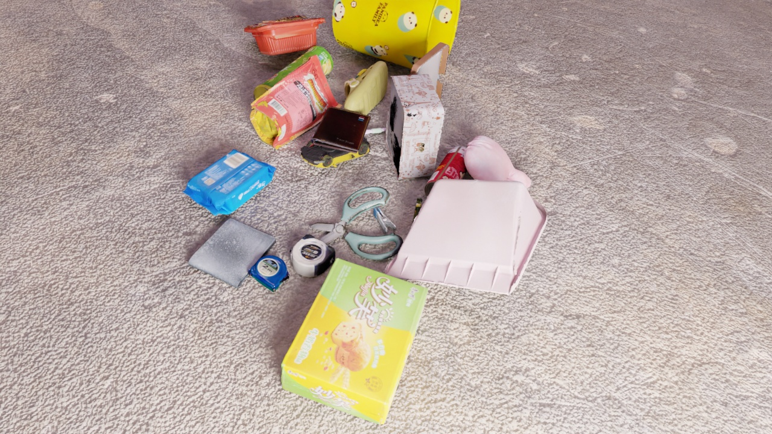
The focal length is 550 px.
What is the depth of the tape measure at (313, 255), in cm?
93.5
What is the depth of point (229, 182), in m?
0.995
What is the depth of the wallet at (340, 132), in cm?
112.3
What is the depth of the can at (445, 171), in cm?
109.8
